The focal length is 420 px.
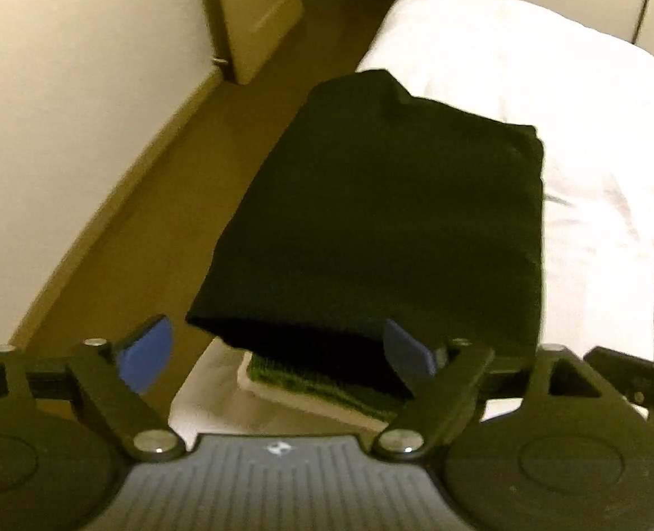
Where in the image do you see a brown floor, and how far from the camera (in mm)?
(203, 154), 1399 mm

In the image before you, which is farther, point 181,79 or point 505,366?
point 181,79

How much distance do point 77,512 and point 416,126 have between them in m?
0.34

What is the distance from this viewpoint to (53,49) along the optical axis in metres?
0.78

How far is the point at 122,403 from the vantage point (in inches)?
2.82

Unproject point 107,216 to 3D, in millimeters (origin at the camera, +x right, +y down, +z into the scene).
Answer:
(-717, -154, 1243)

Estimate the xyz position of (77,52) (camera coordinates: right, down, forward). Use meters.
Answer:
(-0.647, -0.555, 0.857)

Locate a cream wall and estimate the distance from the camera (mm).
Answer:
(6,115), 723 mm

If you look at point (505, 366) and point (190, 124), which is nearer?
point (505, 366)

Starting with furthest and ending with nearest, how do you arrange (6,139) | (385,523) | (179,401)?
(6,139), (179,401), (385,523)

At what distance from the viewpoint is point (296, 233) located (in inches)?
10.94

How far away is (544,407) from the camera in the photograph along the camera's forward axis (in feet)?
0.23

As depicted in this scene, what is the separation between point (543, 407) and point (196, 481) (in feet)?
0.20

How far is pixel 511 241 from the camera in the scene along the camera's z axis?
0.27 m

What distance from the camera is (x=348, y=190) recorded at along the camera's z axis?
29.6cm

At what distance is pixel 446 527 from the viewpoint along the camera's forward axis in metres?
0.05

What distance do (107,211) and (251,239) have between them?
1169 mm

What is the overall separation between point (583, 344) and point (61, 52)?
1227 millimetres

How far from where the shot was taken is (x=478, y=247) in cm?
26.6

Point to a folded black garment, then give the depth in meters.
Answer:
(388,221), 0.279 meters
